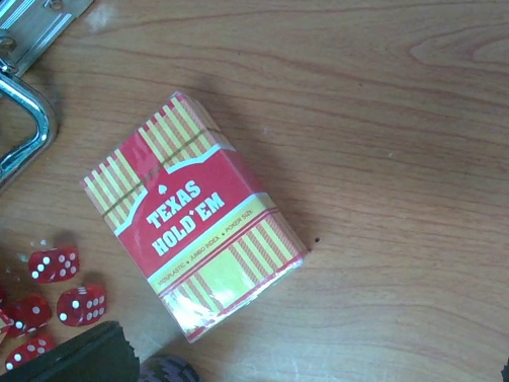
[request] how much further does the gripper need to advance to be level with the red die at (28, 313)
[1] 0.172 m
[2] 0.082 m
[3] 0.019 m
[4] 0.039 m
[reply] [2]
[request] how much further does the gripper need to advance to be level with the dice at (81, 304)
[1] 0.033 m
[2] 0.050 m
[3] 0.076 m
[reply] [3]
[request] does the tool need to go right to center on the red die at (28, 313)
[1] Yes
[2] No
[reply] [2]
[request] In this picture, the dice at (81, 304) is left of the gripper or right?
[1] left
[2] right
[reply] [1]
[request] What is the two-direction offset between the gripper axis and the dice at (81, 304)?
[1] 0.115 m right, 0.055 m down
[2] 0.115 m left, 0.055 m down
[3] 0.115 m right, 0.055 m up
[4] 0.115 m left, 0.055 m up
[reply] [2]
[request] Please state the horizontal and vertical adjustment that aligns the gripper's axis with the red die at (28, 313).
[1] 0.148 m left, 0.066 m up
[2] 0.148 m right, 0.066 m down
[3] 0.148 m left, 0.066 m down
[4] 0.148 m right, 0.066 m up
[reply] [3]
